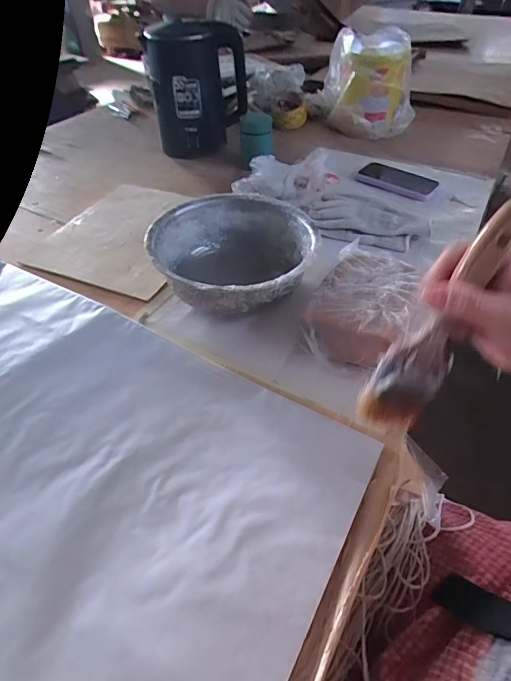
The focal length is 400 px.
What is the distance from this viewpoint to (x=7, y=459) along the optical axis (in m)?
0.374

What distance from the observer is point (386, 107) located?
950 millimetres

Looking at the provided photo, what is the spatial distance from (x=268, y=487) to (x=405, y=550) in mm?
161

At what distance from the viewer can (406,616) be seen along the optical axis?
1.201 feet

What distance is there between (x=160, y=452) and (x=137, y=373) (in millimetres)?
97

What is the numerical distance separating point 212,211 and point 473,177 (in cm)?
56.1

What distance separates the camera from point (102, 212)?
722mm

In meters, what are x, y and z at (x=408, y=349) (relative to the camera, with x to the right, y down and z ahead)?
(0.106, 0.006, 0.277)

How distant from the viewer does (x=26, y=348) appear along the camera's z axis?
1.500 feet

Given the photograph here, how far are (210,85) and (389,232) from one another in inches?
20.78

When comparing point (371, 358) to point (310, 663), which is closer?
point (310, 663)

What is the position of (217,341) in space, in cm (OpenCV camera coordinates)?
(-4.7, 0.2, 50.4)

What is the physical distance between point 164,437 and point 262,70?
1.142 m

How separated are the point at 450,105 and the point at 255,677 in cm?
128.0

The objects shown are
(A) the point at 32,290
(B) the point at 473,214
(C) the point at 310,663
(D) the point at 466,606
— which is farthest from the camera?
(B) the point at 473,214

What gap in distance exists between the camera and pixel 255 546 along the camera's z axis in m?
0.320

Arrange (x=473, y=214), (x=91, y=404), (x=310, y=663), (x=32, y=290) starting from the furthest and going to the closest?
1. (x=473, y=214)
2. (x=32, y=290)
3. (x=91, y=404)
4. (x=310, y=663)

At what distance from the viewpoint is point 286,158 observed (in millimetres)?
965

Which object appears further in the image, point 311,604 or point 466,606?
point 466,606

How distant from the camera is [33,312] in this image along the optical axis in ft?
1.640

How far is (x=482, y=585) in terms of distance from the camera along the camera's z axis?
1.124 ft

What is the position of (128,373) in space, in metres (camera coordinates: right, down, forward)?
(-0.140, 0.036, 0.440)

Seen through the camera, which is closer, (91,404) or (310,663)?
(310,663)
